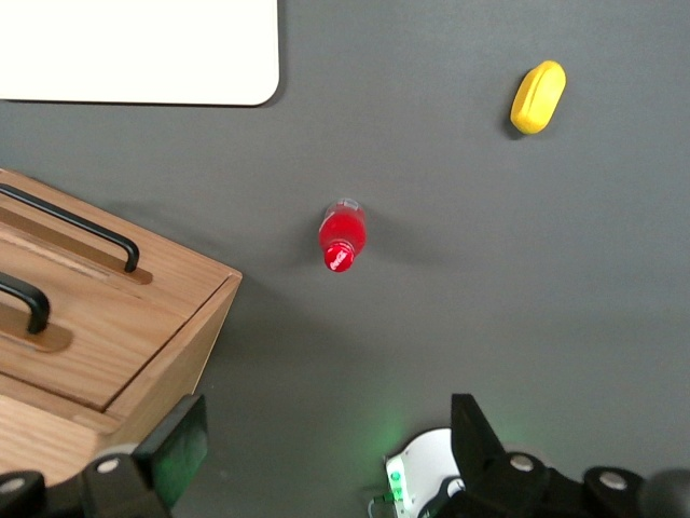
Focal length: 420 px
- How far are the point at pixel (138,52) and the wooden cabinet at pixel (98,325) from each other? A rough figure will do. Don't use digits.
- Thirty-four centimetres
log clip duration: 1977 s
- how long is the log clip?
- 1977 s
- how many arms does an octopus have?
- eight
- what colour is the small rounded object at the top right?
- yellow
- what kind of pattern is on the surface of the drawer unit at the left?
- wood grain
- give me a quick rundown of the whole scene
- A grey surface has a small red bottle near the middle and a yellow object at the upper right. A wooden unit with black handles is on the left, with a white rounded-corner panel above it. Black gripper parts show along the bottom edge, near a white device with a green glow.
